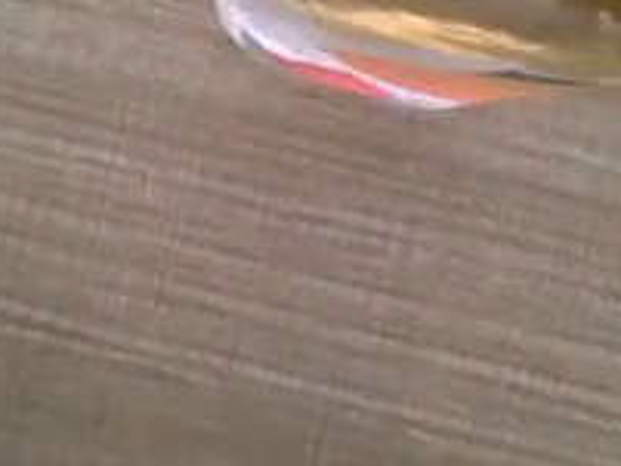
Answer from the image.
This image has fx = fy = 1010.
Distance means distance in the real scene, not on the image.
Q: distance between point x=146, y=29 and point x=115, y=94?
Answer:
1.6 cm
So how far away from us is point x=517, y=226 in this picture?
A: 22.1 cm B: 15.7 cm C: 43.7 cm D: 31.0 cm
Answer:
A
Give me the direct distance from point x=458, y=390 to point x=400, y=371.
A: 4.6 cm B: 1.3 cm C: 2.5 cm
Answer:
B
